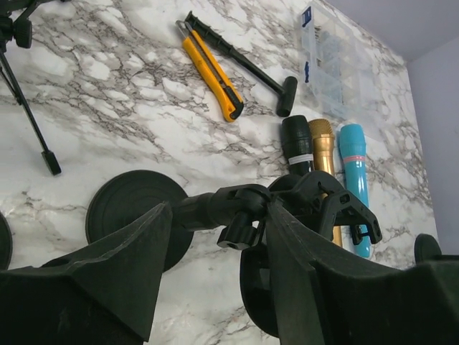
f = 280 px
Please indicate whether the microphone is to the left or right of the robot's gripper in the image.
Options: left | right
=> right
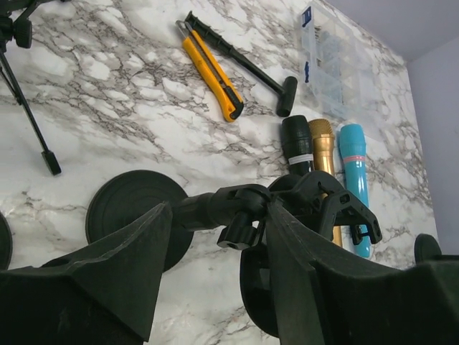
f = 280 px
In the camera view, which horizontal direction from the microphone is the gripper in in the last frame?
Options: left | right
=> left
